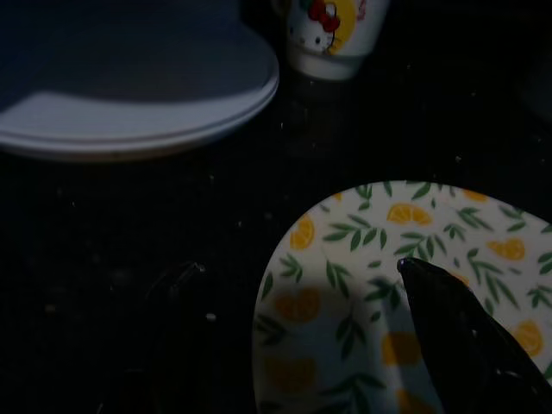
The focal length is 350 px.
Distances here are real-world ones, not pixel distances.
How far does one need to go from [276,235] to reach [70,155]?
0.112 metres

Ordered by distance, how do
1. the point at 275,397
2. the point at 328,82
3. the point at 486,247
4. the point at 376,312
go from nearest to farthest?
1. the point at 275,397
2. the point at 376,312
3. the point at 486,247
4. the point at 328,82

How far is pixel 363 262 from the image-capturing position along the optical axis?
0.529ft

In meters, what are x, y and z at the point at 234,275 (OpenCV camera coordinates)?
(-0.019, 0.029, 0.151)

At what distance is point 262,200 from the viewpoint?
186 millimetres

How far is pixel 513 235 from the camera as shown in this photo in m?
0.187

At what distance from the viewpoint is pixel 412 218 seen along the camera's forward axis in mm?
186

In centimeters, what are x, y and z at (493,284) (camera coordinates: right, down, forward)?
(10.0, 3.5, 16.5)

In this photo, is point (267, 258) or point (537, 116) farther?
point (537, 116)

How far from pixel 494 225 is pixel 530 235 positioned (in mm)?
18

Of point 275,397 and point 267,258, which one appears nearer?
point 275,397

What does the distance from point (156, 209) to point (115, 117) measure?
0.198 ft

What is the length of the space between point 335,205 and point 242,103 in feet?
0.297

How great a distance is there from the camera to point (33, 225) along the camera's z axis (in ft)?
0.507

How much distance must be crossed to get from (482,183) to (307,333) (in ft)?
0.558

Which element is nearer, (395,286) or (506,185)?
(395,286)

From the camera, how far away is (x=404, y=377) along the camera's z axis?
12.7cm

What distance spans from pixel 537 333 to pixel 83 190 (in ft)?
0.710

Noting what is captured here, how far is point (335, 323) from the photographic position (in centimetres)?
13.8

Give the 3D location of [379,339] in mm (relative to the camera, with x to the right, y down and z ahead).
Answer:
(39, 51, 137)

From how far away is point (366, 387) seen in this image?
123 mm

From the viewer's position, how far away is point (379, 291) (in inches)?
5.99

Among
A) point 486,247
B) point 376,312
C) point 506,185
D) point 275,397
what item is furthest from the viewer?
point 506,185
